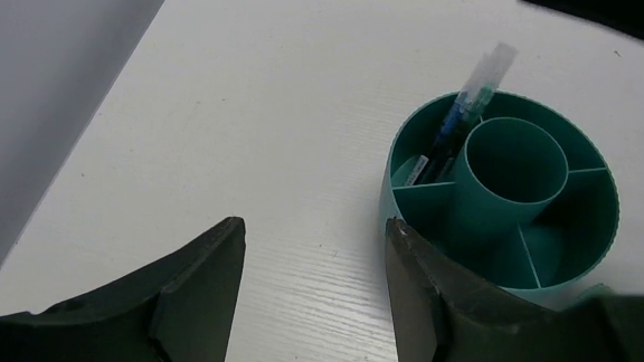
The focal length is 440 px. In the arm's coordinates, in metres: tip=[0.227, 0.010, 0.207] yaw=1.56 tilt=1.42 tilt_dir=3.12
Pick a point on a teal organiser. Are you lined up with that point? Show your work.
Teal organiser: at (522, 211)
Going straight down, the gripper lands at: (310, 338)
Error right in the image ≈ 0.121 m
Error up in the image ≈ 0.051 m
Image right, in the arm's axes = (cos(yaw), sin(yaw)) = (cos(1.56), sin(1.56)) = (0.011, 1.000)
Image up, in the arm's axes = (-sin(yaw), cos(yaw)) = (-1.000, 0.011)
Move = error right * image right + error up * image up = 0.121 * (0.011, 1.000) + 0.051 * (-1.000, 0.011) = (-0.050, 0.122) m
New position = tip + move = (0.227, 0.010) + (-0.050, 0.122) = (0.177, 0.132) m
Distance to move = sqrt((-0.050)^2 + 0.122^2) = 0.132 m
Lined up (within 0.02 m)? 0.132 >= 0.02, so no
